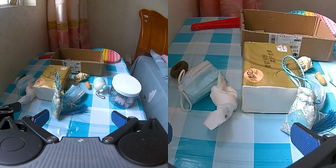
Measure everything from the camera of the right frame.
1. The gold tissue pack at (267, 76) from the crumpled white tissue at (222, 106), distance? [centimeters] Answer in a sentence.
A straight line from the gold tissue pack at (267, 76) to the crumpled white tissue at (222, 106) would be 8.4 centimeters long.
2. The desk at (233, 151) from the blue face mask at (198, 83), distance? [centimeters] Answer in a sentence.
A straight line from the desk at (233, 151) to the blue face mask at (198, 83) would be 13.0 centimeters long.
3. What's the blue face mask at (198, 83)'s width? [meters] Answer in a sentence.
From the image, the width of the blue face mask at (198, 83) is estimated at 0.054 meters.
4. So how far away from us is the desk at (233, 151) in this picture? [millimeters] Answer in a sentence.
Looking through the camera, the desk at (233, 151) is about 247 millimeters away.
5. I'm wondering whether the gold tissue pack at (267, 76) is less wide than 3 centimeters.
no
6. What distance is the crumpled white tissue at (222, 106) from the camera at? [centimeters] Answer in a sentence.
The distance from the camera to the crumpled white tissue at (222, 106) is 28.1 centimeters.
